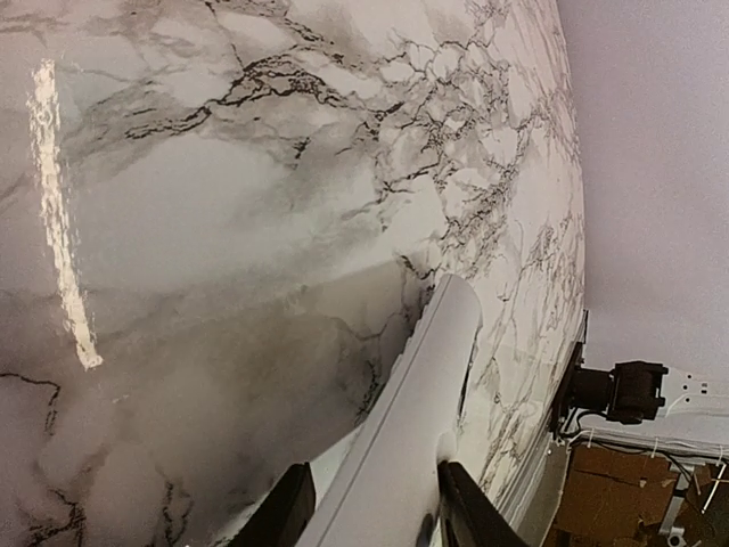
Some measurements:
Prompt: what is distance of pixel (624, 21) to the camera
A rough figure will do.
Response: Approximately 46 centimetres

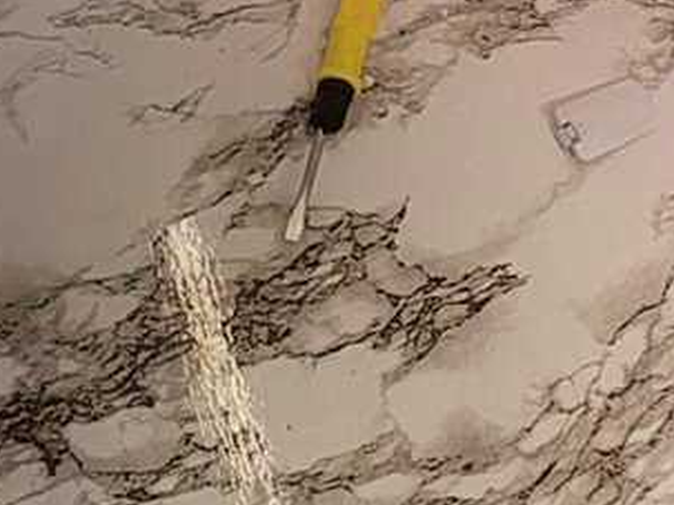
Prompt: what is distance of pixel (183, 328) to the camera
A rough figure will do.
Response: Approximately 26 centimetres

